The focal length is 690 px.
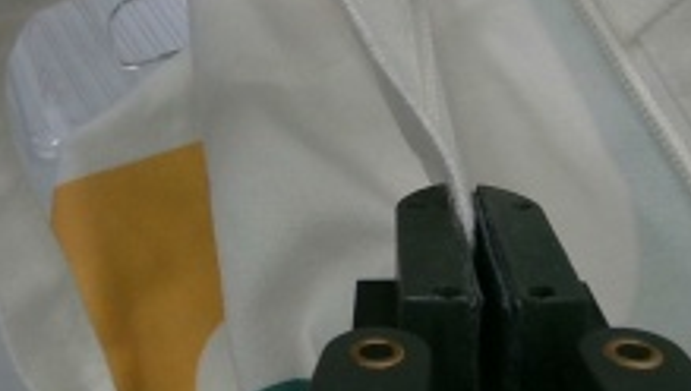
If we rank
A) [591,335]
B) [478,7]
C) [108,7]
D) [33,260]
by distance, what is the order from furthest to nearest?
1. [108,7]
2. [33,260]
3. [478,7]
4. [591,335]

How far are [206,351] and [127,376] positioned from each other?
0.078 ft

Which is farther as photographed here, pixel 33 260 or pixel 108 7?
pixel 108 7

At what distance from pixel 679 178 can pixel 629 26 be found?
27 mm

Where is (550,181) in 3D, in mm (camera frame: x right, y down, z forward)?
(42, -3, 136)

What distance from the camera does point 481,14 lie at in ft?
0.473

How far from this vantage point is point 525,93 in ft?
0.449

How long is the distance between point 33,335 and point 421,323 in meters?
0.152

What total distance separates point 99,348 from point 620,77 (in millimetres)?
167

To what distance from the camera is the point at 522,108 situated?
0.453ft

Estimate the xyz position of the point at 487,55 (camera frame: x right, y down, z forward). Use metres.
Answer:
(0.030, -0.030, 0.143)

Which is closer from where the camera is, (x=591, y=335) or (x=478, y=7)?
(x=591, y=335)

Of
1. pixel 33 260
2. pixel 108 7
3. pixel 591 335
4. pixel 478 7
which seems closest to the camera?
pixel 591 335

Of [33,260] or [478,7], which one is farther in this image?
[33,260]

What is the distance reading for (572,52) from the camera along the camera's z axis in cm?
12.8

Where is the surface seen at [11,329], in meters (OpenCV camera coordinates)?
(-0.088, 0.035, 0.188)

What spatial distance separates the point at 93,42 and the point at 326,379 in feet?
0.945

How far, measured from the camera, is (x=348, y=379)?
6.5cm

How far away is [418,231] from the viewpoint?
3.62 inches

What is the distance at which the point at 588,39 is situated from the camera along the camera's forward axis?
0.124m

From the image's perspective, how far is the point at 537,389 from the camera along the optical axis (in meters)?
0.073

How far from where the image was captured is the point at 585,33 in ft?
0.408

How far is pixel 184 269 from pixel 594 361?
0.584 ft
